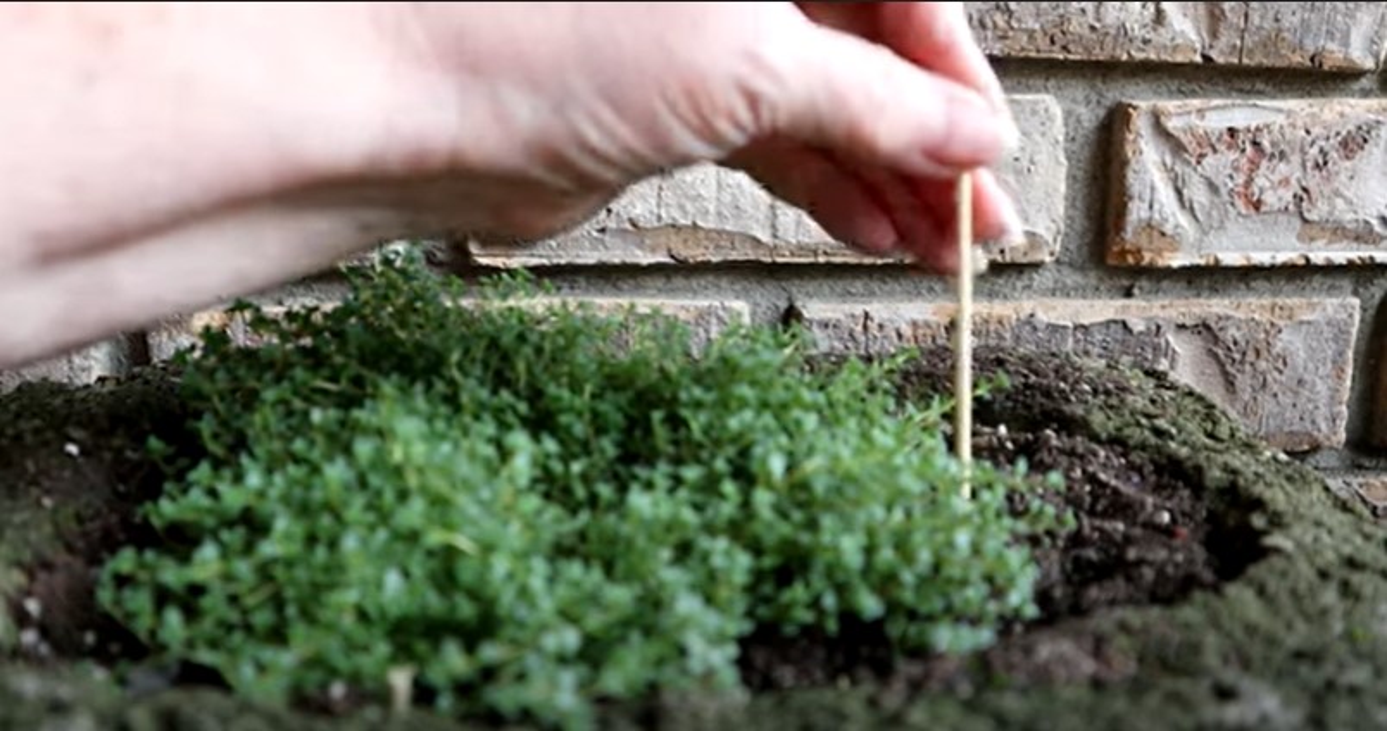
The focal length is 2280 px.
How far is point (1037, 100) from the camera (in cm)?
74.4
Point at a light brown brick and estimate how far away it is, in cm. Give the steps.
Pixel: (687, 312)
Edges: (149, 333), (749, 307)
Size in the image = √((749 - 149)² + (333 - 307)²) = 601 px
Actual size ≈ 19.7 cm
Depth = focal length × actual size / size in the image = 2280 × 19.7 / 601 = 74.7 cm
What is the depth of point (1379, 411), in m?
0.810
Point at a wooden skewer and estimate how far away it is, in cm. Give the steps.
Pixel: (965, 335)
Edges: (965, 173), (965, 497)
Size in the image = 497 - 173 = 324 px
Actual size ≈ 7.8 cm
Depth = focal length × actual size / size in the image = 2280 × 7.8 / 324 = 54.9 cm
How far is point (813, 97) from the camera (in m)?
0.517
